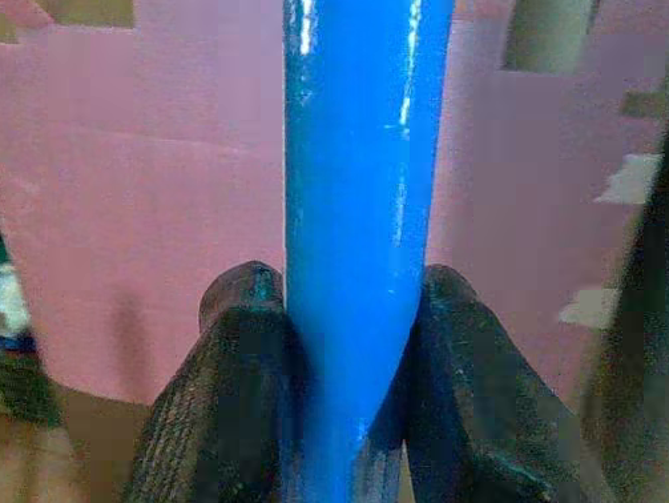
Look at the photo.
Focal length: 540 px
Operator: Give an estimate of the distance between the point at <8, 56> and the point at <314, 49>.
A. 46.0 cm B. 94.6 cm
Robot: A
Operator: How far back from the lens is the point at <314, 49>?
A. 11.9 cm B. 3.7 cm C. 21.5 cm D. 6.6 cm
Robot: D
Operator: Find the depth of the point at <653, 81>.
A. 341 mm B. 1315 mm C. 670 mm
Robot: A
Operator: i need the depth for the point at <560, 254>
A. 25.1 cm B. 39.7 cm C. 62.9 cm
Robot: B
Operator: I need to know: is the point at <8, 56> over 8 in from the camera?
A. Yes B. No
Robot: A
